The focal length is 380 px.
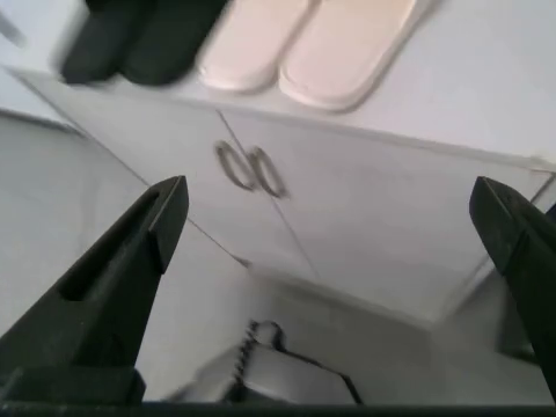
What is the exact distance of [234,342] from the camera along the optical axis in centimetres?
114.4

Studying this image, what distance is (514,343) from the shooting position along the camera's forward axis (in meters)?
0.967

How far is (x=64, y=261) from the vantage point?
1.398 meters

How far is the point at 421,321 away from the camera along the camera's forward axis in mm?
1035
